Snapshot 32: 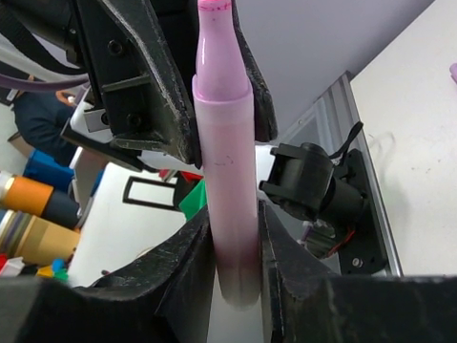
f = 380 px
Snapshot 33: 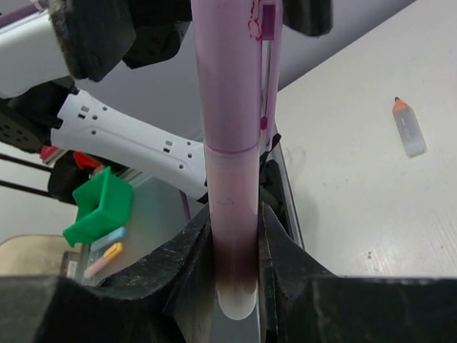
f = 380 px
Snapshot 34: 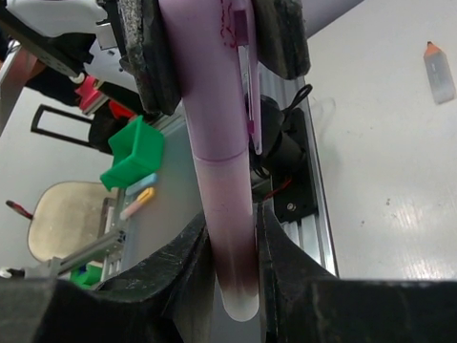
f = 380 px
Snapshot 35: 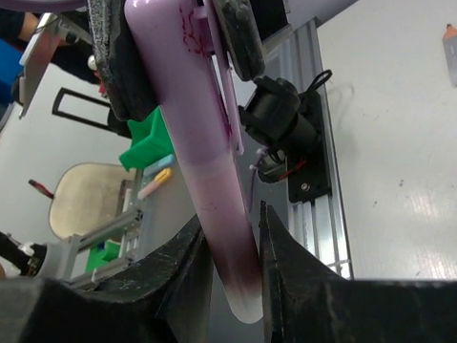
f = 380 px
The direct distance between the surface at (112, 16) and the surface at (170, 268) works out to 2 inches.
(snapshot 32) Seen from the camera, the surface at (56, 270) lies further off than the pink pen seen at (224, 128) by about 83 inches.
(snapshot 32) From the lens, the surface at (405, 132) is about 20 inches away.
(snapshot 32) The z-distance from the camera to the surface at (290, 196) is 17 inches.
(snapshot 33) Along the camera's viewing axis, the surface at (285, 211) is 22 inches out.
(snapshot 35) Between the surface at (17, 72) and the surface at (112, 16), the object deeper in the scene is the surface at (17, 72).
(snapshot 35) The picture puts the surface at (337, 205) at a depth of 20 inches.
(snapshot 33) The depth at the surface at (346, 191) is 21 inches.
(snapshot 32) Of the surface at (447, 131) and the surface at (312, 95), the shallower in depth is the surface at (447, 131).
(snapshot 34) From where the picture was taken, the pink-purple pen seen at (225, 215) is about 4 inches away.
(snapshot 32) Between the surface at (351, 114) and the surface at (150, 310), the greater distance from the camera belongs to the surface at (351, 114).
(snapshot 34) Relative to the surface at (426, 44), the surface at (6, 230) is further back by 52 inches.
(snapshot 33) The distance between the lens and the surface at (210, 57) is 3 inches.
